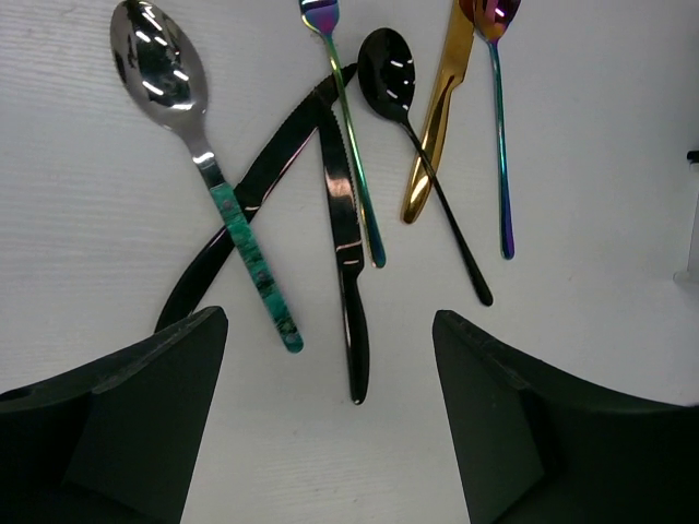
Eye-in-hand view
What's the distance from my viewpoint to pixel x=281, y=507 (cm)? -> 31.1cm
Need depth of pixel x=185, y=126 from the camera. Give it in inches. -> 9.1in
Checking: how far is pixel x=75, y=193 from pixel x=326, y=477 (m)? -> 0.253m
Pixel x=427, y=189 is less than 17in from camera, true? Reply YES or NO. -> YES
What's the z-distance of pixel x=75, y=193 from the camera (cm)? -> 22.9cm
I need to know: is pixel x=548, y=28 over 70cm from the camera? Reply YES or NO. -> NO
